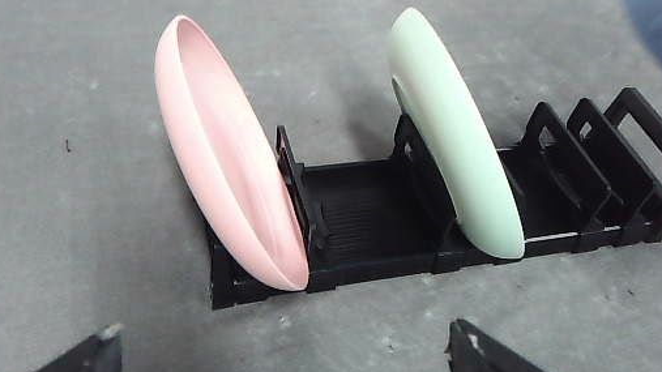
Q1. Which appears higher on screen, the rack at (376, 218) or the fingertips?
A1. the rack at (376, 218)

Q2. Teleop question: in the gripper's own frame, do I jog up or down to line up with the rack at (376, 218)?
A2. down

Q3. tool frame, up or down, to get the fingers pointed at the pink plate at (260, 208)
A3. down

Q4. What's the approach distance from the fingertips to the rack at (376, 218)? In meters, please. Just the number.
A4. 0.359

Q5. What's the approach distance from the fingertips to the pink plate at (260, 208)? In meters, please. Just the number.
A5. 0.288

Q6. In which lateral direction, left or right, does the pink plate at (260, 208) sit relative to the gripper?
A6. left

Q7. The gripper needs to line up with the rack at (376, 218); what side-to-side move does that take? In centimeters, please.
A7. right 7.5

